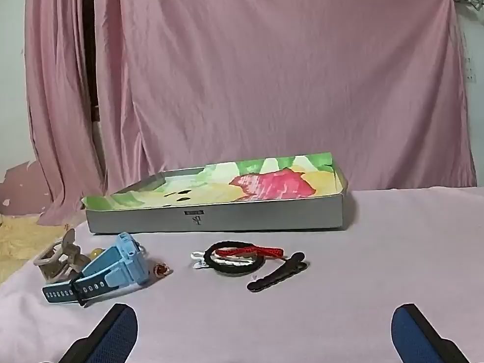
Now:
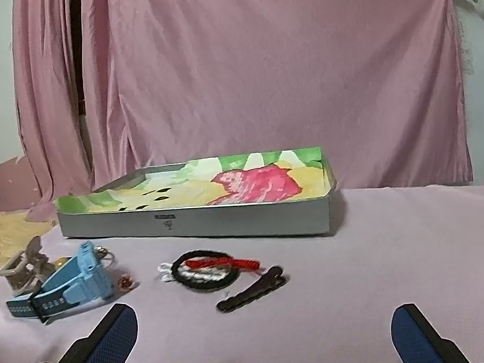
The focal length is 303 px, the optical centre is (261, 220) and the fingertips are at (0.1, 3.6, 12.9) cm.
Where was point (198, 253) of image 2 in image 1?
[226, 243]
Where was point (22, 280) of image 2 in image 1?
[55, 270]
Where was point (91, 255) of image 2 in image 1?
[131, 243]
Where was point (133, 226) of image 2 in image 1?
[162, 221]
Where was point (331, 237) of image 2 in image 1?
[344, 231]
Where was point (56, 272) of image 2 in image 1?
[95, 260]
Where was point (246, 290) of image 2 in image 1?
[272, 273]
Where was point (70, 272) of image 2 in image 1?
[110, 259]
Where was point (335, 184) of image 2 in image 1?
[346, 185]
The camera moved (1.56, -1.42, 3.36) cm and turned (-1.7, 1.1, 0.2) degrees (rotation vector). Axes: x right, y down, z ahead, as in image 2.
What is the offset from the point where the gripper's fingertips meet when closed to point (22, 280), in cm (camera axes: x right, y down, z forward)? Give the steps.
Same point in image 1: (55, 270)
Lens distortion: too large to triangulate
Depth ≈ 22.4 cm
Right of the camera ≈ -23.4 cm
Down from the camera ≈ 5.9 cm
From the fingertips = (right, down, depth) − fingertips = (-23.4, 5.9, 22.4) − (0.1, 3.6, 12.9) = (-23.5, 2.3, 9.5) cm
Would the fingertips close on that exact spot? no
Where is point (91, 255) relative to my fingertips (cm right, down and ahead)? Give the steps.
Same point in image 1: (131, 243)
Lens distortion: too large to triangulate
Depth ≈ 20.5 cm
Right of the camera ≈ -13.1 cm
Down from the camera ≈ 2.7 cm
From the fingertips = (right, down, depth) − fingertips = (-13.1, 2.7, 20.5) − (0.1, 3.6, 12.9) = (-13.2, -0.9, 7.6) cm
Would the fingertips close on that exact spot? no
